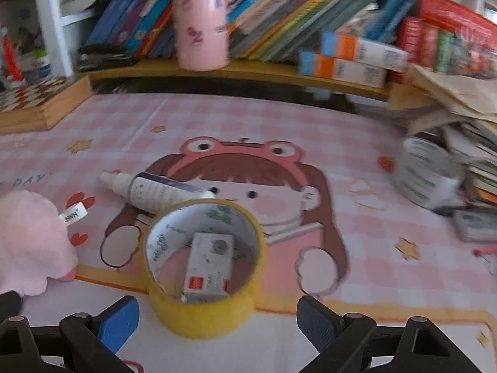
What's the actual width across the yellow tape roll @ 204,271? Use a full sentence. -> The width across the yellow tape roll @ 204,271 works out to 69mm.
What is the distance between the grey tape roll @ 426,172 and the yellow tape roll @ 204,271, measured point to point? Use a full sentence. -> Going straight from the grey tape roll @ 426,172 to the yellow tape roll @ 204,271 covers 241mm.
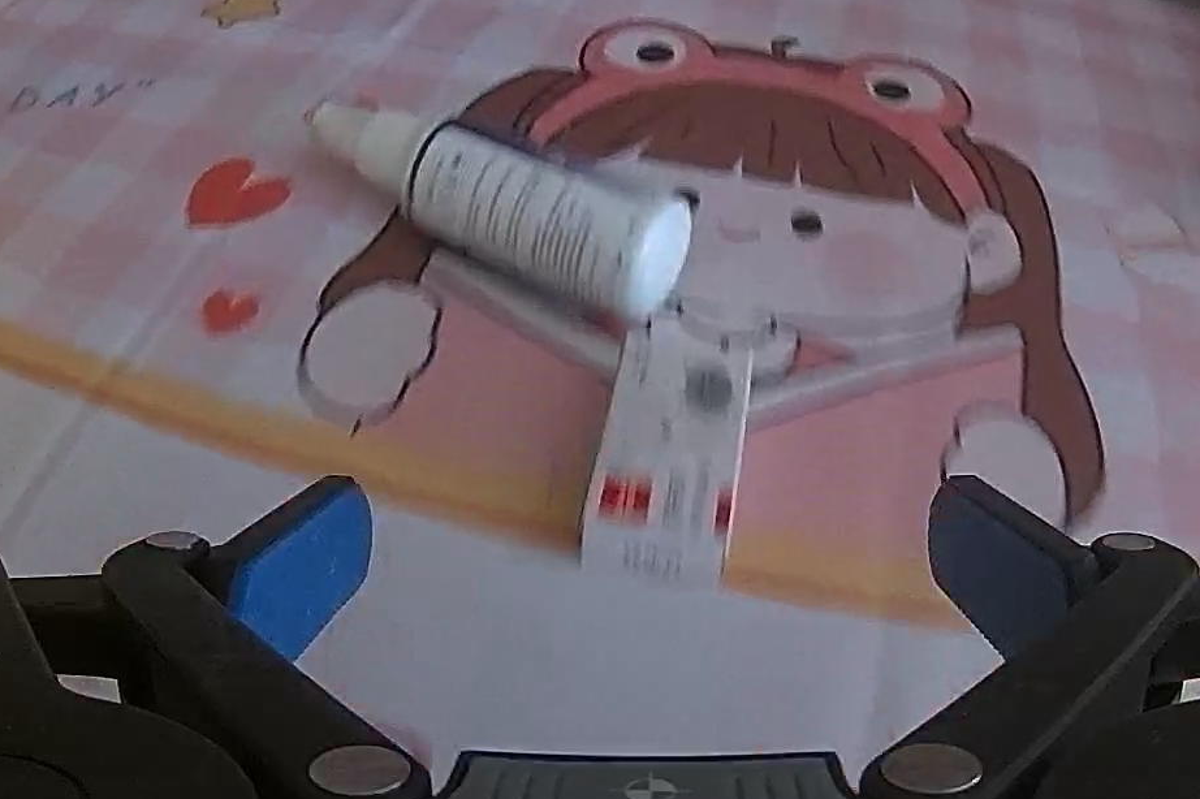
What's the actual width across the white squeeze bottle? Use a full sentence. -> The width across the white squeeze bottle works out to 31mm.
